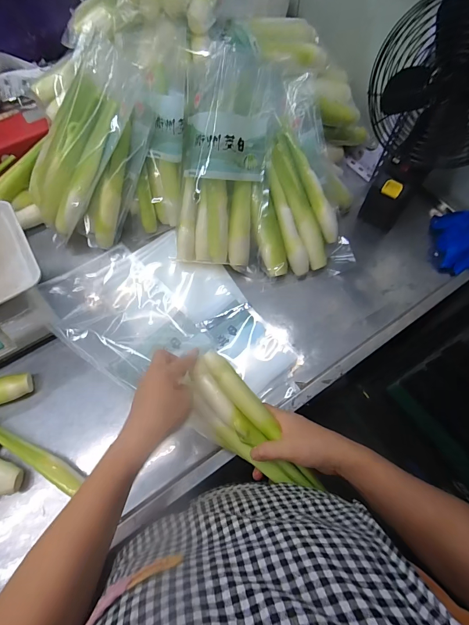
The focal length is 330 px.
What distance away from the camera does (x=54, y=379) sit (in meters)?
0.565

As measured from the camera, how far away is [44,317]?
546mm

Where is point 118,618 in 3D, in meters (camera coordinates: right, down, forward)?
(-0.074, 0.194, 0.201)

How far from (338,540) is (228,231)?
49.2 cm

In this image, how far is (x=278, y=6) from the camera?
787 mm

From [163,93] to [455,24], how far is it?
405 mm

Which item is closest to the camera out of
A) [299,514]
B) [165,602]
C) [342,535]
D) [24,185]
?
[165,602]

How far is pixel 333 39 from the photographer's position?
0.744 m

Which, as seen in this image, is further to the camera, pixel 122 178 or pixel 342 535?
pixel 122 178

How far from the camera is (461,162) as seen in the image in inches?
20.76

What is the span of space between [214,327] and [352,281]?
29.1 centimetres

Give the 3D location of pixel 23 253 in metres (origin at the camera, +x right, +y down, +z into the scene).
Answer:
(-0.344, -0.097, 0.527)

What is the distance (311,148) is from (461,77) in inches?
8.78

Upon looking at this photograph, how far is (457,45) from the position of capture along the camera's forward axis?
1.423ft

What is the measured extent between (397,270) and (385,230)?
0.303ft

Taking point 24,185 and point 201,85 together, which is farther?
point 24,185

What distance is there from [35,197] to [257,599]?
2.447ft

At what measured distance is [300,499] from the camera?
0.321m

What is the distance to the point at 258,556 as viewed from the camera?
23.0cm

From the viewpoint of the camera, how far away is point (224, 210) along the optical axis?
591 millimetres

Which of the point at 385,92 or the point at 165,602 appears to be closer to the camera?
the point at 165,602

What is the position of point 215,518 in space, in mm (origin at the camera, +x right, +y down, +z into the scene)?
(-17, 183, 287)

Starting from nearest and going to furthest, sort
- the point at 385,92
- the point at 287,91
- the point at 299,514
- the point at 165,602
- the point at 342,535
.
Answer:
the point at 165,602, the point at 342,535, the point at 299,514, the point at 385,92, the point at 287,91
